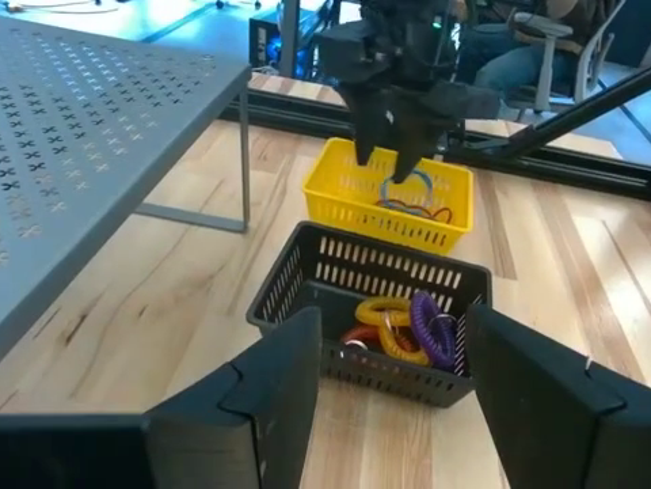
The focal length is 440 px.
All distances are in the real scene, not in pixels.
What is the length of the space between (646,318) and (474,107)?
0.262 m

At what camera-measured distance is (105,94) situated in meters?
0.263

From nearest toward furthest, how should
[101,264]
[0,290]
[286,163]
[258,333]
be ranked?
1. [0,290]
2. [258,333]
3. [101,264]
4. [286,163]

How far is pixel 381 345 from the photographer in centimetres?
32.6

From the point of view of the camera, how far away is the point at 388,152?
45.9 centimetres

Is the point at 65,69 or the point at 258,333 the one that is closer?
the point at 65,69

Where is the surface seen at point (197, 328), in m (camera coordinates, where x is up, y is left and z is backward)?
(-0.062, 0.094, -0.332)

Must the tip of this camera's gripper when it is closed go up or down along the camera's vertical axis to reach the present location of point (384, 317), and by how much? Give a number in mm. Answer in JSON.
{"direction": "down", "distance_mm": 32}

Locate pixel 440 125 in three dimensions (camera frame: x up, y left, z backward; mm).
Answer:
(98, -95, -358)

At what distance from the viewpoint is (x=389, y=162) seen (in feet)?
1.522

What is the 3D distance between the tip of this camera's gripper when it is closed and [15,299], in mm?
120

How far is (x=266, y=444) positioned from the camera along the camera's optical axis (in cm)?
6.2

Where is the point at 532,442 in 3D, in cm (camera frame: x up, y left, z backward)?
(-3.4, -3.6, -7.3)

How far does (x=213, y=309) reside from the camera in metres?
0.347

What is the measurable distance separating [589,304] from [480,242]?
0.388 ft

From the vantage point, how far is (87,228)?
0.173m

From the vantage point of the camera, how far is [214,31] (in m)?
3.540

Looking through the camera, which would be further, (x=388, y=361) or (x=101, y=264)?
(x=101, y=264)

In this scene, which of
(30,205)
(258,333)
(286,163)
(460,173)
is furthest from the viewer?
(286,163)

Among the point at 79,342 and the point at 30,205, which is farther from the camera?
the point at 79,342

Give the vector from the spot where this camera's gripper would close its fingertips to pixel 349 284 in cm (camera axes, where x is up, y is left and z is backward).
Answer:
(-1.3, -0.2, -26.0)

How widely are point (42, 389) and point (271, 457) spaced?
0.282 meters

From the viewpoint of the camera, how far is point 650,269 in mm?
443

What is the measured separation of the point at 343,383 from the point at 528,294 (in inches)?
8.06

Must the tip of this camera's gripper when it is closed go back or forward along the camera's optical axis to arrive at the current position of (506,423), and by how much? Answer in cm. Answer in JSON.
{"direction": "back", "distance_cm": 2.6}

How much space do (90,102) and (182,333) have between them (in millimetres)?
164

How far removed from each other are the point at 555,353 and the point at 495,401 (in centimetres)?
1.9
